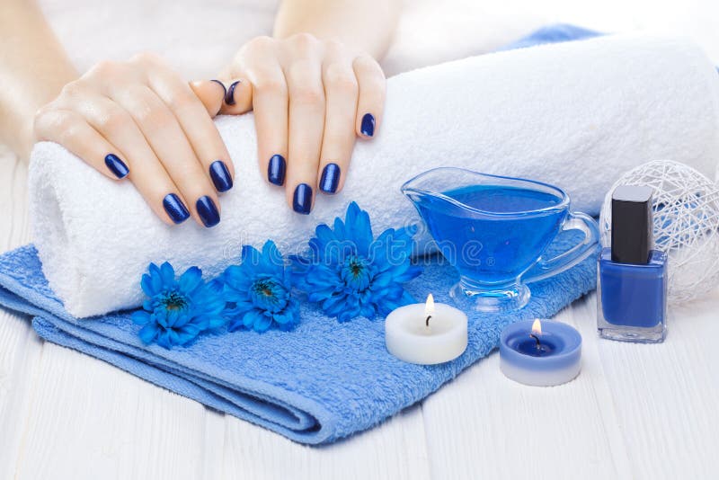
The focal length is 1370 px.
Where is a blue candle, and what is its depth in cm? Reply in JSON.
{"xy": [540, 352], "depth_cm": 63.8}
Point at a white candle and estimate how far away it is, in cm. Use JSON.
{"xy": [426, 333], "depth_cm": 64.1}
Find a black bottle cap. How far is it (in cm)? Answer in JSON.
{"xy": [632, 224], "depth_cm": 64.4}
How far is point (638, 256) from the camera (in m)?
0.648
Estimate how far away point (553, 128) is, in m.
0.741
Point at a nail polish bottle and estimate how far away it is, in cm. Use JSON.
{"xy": [631, 273], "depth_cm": 65.1}
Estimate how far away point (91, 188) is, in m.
0.653
